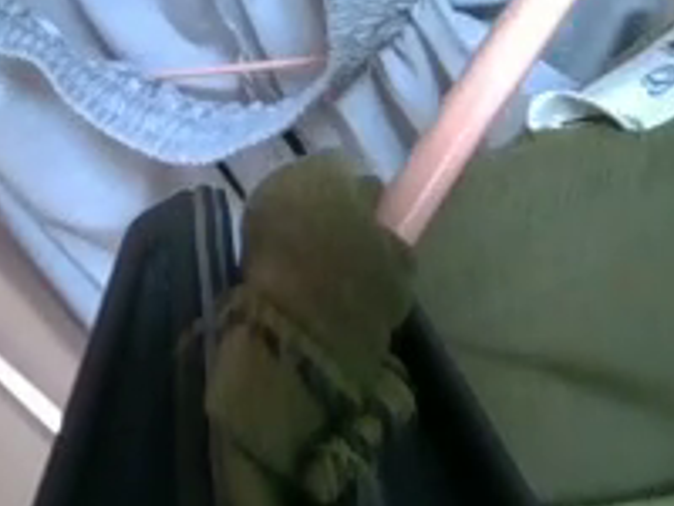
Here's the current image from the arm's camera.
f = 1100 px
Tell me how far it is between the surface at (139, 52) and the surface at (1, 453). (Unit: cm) That's roughly 33.5 cm.
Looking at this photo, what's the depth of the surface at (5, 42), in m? About 0.518 m.
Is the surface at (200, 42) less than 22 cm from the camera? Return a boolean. False
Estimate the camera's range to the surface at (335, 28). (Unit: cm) Depth: 43.5 cm.
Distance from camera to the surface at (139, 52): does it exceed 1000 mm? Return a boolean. False
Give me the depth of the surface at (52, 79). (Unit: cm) Somewhere near 51.5 cm.
